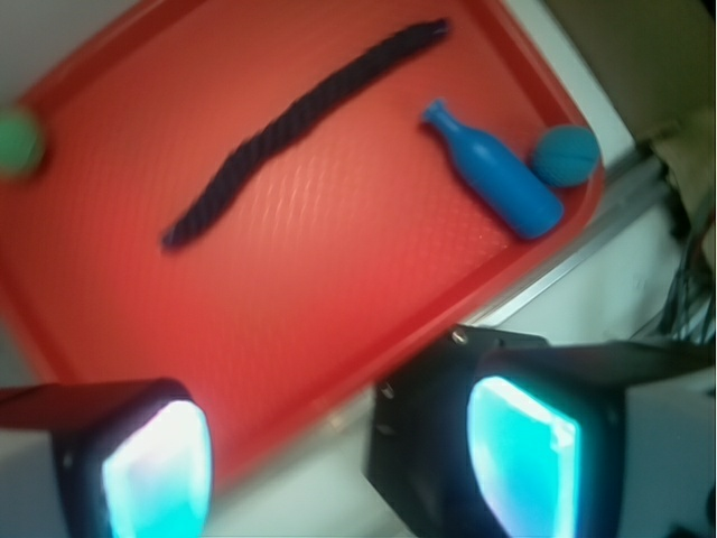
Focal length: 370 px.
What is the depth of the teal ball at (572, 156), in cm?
24.3
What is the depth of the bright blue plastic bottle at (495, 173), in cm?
24.6
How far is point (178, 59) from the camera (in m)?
0.248
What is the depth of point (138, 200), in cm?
25.3
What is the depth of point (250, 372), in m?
0.261
